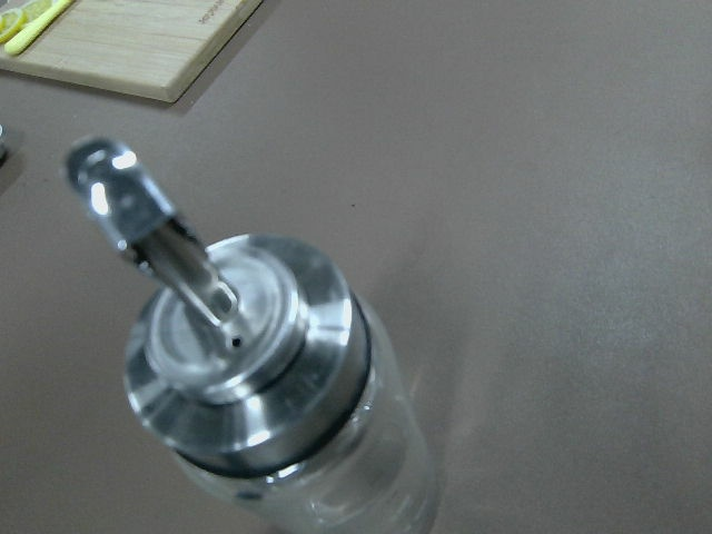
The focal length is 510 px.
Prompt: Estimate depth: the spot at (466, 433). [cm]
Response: 24.7 centimetres, roughly.

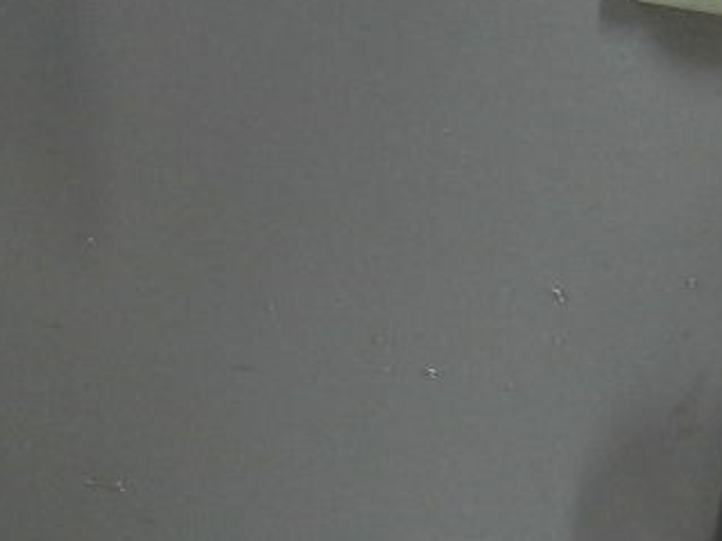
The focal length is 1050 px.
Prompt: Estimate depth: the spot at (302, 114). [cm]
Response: 30.2 centimetres, roughly.

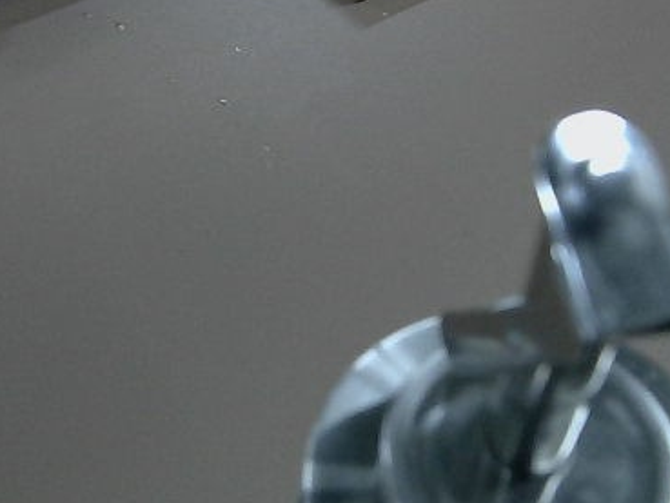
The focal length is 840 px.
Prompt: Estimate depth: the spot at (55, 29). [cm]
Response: 42.6 centimetres, roughly.

